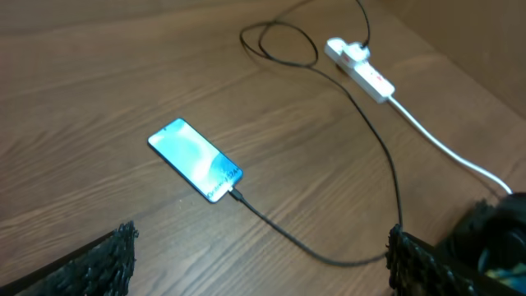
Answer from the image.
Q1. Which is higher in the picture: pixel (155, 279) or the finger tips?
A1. In the picture, the finger tips appear higher than pixel (155, 279).

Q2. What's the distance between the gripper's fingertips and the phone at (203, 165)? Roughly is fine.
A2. My estimate: 36 cm.

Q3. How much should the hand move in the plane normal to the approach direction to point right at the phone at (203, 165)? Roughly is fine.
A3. It's 10 cm left and 15 cm down.

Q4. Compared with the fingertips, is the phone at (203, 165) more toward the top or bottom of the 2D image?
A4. The phone at (203, 165) is nearer the top of the 2D image than the fingertips.

